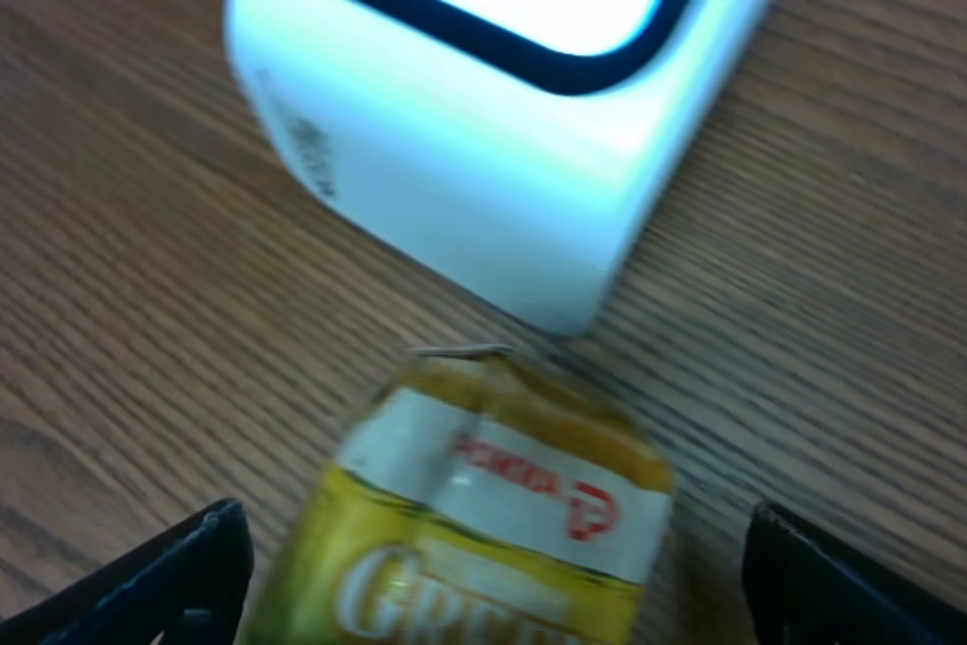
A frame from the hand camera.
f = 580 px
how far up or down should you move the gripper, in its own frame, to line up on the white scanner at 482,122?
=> up 2.4 inches
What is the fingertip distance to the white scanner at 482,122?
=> 2.7 inches
